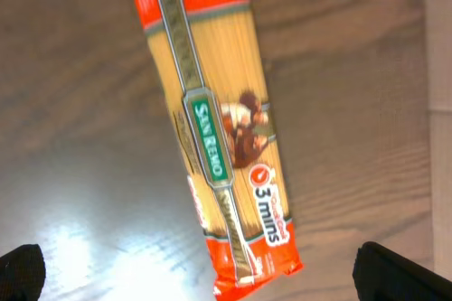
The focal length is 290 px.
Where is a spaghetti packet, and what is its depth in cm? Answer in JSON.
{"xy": [199, 31], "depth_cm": 21.4}
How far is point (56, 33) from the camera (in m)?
0.23
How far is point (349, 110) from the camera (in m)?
0.28
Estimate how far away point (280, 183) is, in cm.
25.5
